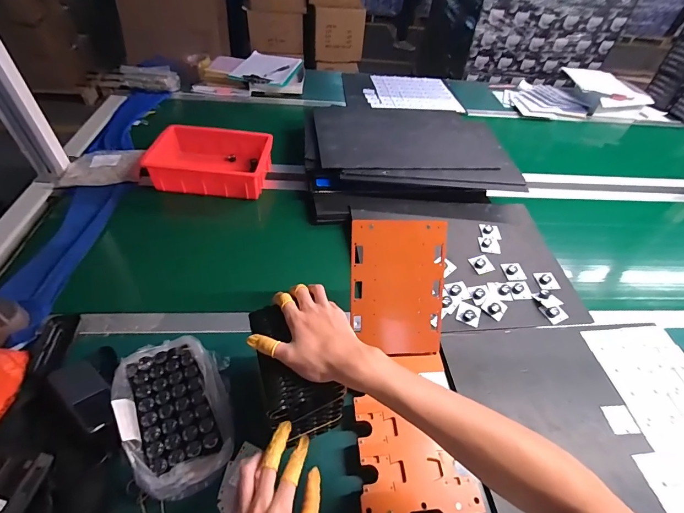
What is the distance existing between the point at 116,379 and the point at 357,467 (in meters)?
0.388

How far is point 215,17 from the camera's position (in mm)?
2218

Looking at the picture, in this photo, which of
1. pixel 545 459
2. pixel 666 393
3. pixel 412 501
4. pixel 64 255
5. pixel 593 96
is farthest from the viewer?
pixel 593 96

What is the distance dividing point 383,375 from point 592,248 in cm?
156.7

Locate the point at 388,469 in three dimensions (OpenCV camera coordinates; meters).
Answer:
(0.067, 0.306, 0.493)

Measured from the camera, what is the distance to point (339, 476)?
1.661 ft

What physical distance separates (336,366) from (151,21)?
2.711m

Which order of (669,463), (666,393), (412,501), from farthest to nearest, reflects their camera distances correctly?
(666,393) → (669,463) → (412,501)

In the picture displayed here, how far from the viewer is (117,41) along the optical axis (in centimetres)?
222.0

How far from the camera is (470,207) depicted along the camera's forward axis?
911mm

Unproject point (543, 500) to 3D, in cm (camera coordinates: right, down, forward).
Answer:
(18.3, 22.2, 31.3)

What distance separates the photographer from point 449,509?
46.9 cm

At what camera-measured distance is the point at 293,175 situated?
0.974m

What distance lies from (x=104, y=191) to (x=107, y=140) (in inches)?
10.71

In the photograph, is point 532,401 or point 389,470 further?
point 532,401

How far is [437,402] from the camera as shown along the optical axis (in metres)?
0.360

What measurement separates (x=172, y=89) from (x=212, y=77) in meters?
0.145

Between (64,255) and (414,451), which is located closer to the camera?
(414,451)

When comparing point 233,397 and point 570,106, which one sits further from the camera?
point 570,106

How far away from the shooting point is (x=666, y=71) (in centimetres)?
136.8

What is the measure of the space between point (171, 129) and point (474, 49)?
189.8 centimetres

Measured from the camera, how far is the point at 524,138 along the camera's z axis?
69.82 inches

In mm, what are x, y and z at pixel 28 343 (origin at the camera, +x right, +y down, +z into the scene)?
(-529, 146, 582)
